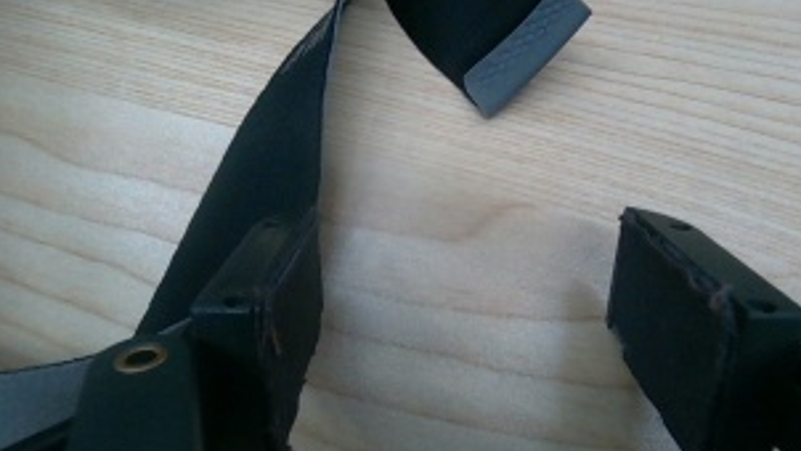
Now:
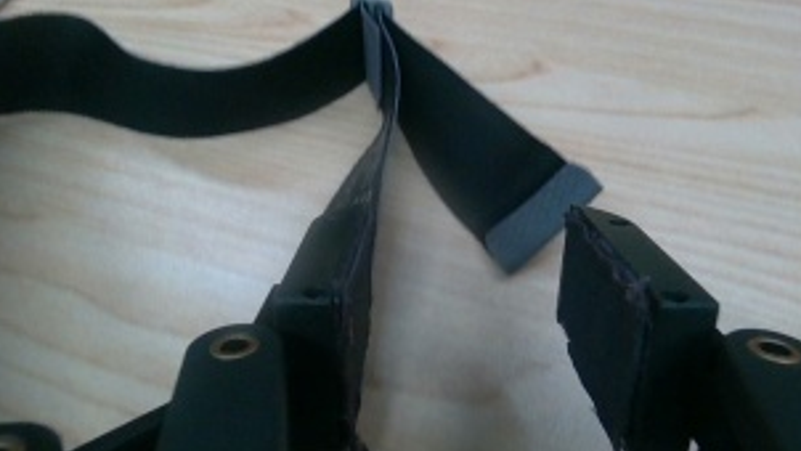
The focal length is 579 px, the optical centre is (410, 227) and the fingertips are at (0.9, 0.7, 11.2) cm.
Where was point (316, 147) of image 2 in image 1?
[286, 2]
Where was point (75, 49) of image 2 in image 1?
out of view
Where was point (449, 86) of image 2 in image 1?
out of view
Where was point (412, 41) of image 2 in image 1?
out of view
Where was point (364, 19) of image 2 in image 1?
out of view
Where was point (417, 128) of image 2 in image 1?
out of view
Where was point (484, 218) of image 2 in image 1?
[459, 60]
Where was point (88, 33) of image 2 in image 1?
out of view
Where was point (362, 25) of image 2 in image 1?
out of view
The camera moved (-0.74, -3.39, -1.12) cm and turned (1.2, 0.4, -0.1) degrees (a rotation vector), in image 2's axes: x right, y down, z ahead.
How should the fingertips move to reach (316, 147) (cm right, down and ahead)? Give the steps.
In image 1: (286, 2)
Lens distortion: small
With the camera's turn undone = (286, 2) rotated by (-1.2, -0.4, 0.1) degrees = (283, 15)
Parallax in y = 15 − 147 = -132 px
Pixels from centre = 15 − 227 = -212 px
Depth = (focal length × move down − pixels from centre × move ahead) / parallax = (579 × (-3.39) − (-212) × (-1.12)) / (-132) = (-1962.81 − 237.44) / (-132) = -2200.25 / (-132) = 16.7 cm
Right of the camera = (x − centre x) × depth / focal length = (316 − 410) × 16.7 / 579 = -2.7 cm
Down from the camera = (y − centre y) × depth / focal length = (147 − 227) × 16.7 / 579 = -2.3 cm
From the fingertips = (right, down, depth) − fingertips = (-2.7, -2.3, 16.7) − (0.9, 0.7, 11.2) = (-3.6, -3.0, 5.5) cm
Is that point where the fingertips would close? no
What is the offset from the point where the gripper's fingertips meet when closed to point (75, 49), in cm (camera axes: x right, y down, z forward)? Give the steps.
In image 1: out of view, so can't triangulate
Estimated depth ≈ 15.2 cm
Right of the camera = (x − centre x) × depth / focal length = (75 − 410) × 15.2 / 579 = -8.8 cm
Down from the camera = (y − centre y) × depth / focal length = (49 − 227) × 15.2 / 579 = -4.7 cm
From the fingertips = (right, down, depth) − fingertips = (-8.8, -4.7, 15.2) − (0.9, 0.7, 11.2) = (-9.7, -5.4, 4.0) cm
Is that point where the fingertips would close? no
